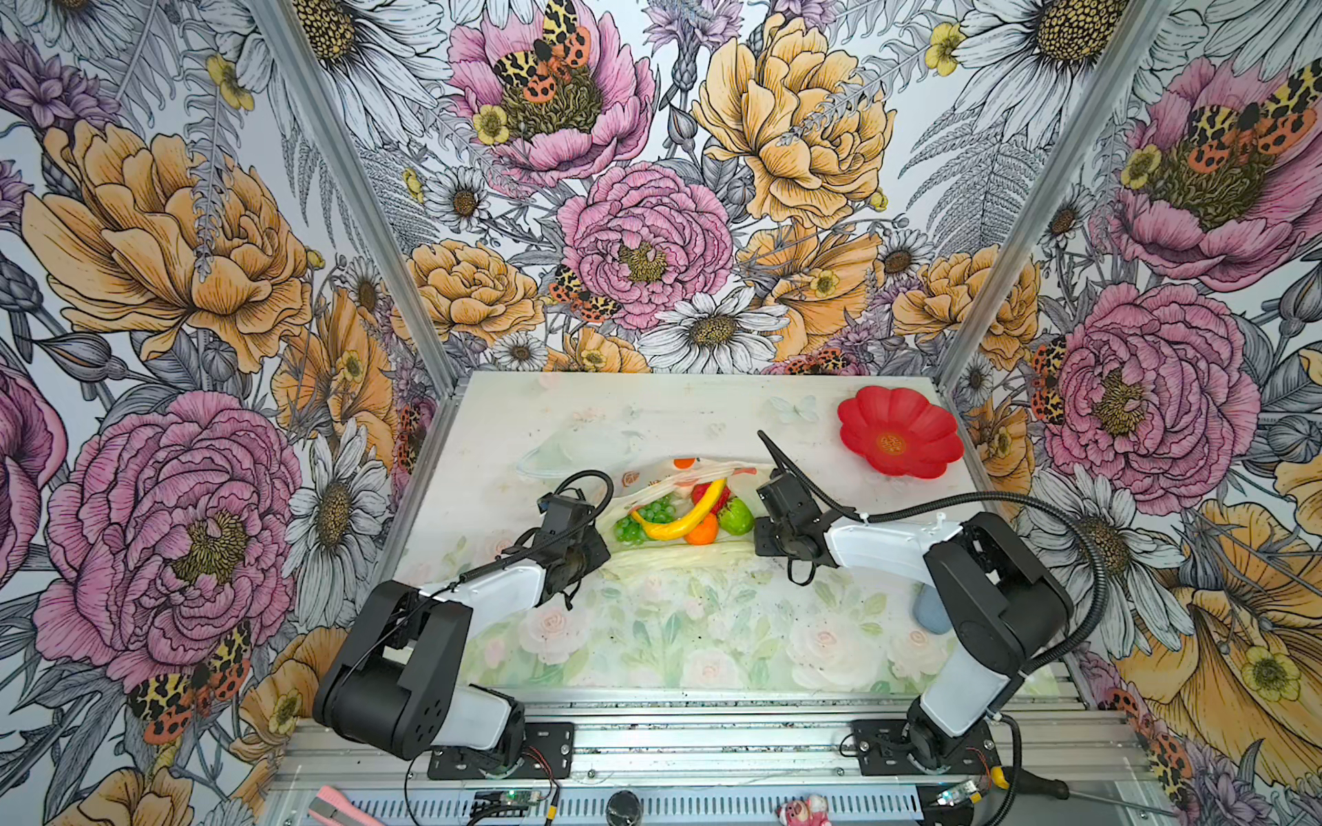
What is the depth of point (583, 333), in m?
1.174
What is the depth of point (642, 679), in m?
0.822
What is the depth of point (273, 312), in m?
0.735
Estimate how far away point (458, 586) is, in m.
0.525
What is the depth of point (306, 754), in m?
0.778
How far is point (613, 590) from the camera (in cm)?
91.3
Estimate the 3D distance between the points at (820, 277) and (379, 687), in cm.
98.5
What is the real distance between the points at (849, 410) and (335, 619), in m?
1.048
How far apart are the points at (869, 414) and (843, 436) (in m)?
0.115
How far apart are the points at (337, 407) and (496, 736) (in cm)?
58.9
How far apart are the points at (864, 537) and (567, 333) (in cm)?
80.7
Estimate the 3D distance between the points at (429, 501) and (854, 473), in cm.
86.0
